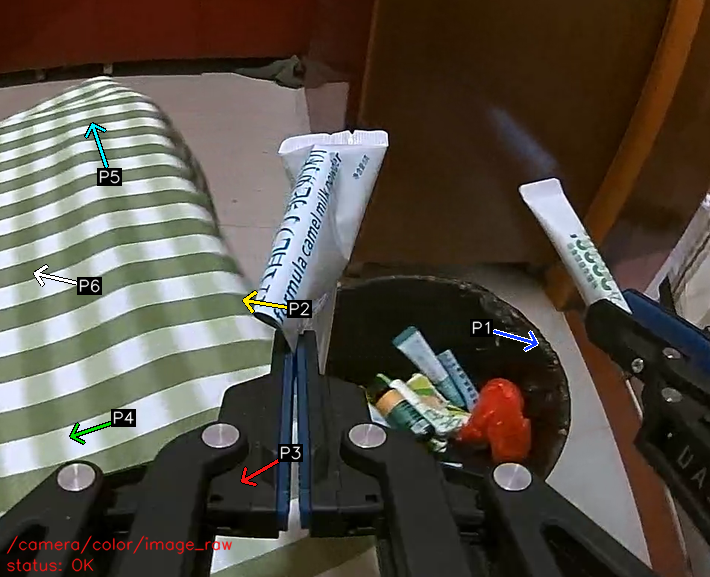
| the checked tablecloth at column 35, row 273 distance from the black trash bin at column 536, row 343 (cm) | 36.0 |
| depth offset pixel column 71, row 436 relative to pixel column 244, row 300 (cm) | -6.8 |
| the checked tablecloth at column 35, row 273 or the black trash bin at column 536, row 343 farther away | black trash bin |
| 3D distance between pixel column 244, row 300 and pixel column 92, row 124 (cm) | 19.8 |
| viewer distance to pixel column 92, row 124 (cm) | 28.0 |
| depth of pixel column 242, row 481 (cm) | 7.4 |
